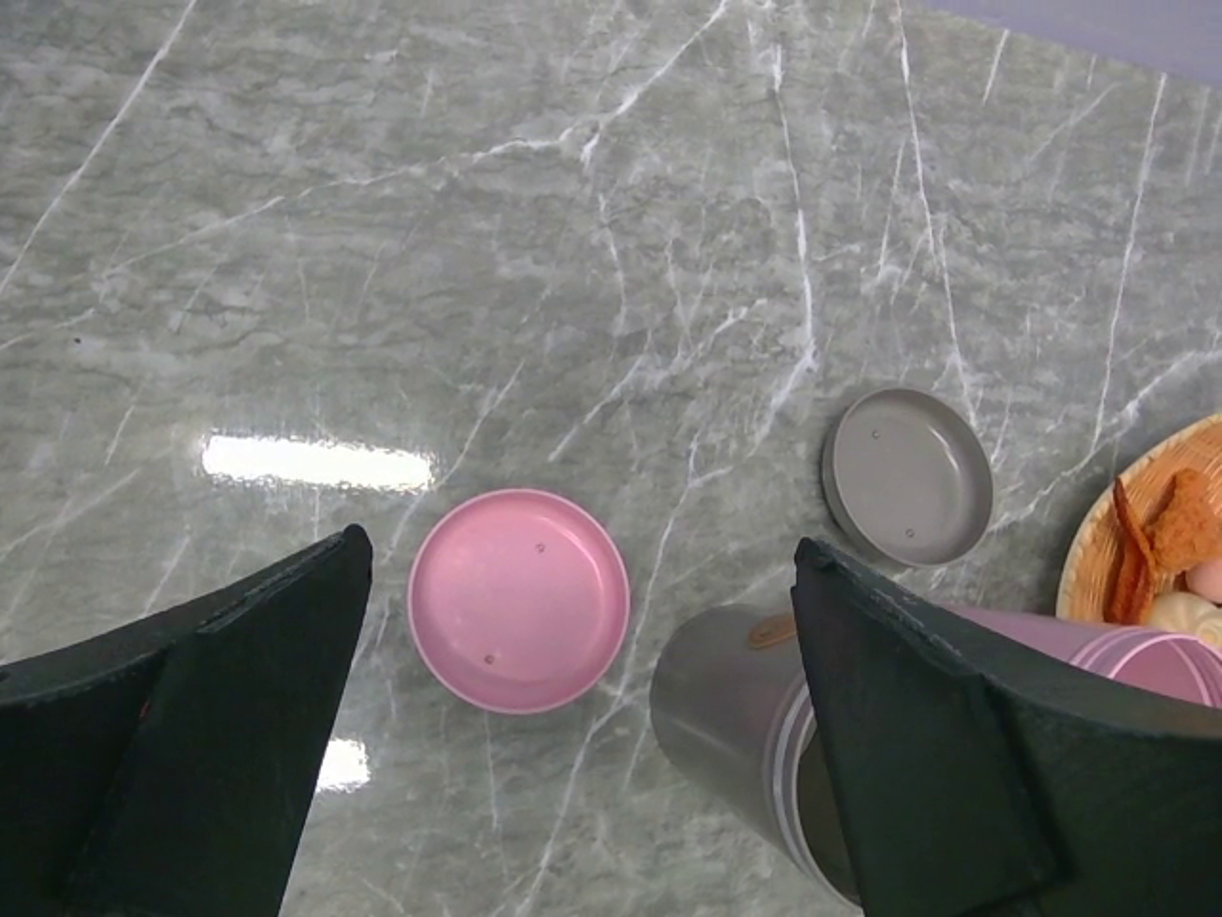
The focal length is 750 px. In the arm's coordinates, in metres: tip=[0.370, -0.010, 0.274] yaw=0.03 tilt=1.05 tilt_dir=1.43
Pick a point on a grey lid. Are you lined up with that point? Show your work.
Grey lid: pixel (905, 463)
Spot straight below the gripper: (460, 560)
Gap right in the image ≈ 0.272 m
Gap up in the image ≈ 0.064 m
Image right, in the arm's axes = (cos(yaw), sin(yaw)) = (cos(0.03), sin(0.03)) = (1.000, 0.030)
Image up, in the arm's axes = (-sin(yaw), cos(yaw)) = (-0.030, 1.000)
Move = gap right × image right + gap up × image up = 0.272 × (1.000, 0.030) + 0.064 × (-0.030, 1.000) = (0.270, 0.072) m
New position = tip + move = (0.370, -0.010) + (0.270, 0.072) = (0.640, 0.062) m
Length of the move = √(0.270² + 0.072²) = 0.279 m
Lined up (within 0.02 m)? 0.279 ≥ 0.02, so no
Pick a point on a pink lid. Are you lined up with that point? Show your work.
Pink lid: pixel (520, 581)
Spot straight below the gripper: (460, 560)
Gap right in the image ≈ 0.032 m
Gap up in the image ≈ -0.011 m
Image right, in the arm's axes = (cos(yaw), sin(yaw)) = (cos(0.03), sin(0.03)) = (1.000, 0.030)
Image up, in the arm's axes = (-sin(yaw), cos(yaw)) = (-0.030, 1.000)
Move = gap right × image right + gap up × image up = 0.032 × (1.000, 0.030) + (-0.011) × (-0.030, 1.000) = (0.032, -0.010) m
New position = tip + move = (0.370, -0.010) + (0.032, -0.010) = (0.402, -0.020) m
Length of the move = √(0.032² + (-0.010)²) = 0.034 m
Lined up (within 0.02 m)? 0.034 ≥ 0.02, so no
